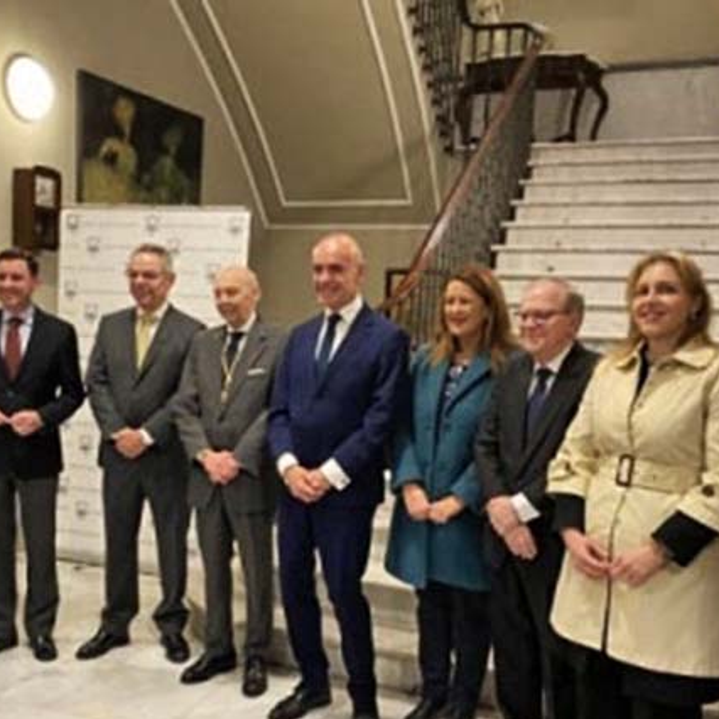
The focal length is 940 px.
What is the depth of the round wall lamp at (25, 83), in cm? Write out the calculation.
Endpoints: (28, 54), (28, 122)
Actual size: about 35.2 cm
Size in the image = 122 - 54 = 68 px
Depth = focal length * actual size / size in the image = 940 * 35.2 / 68 = 486.6 cm
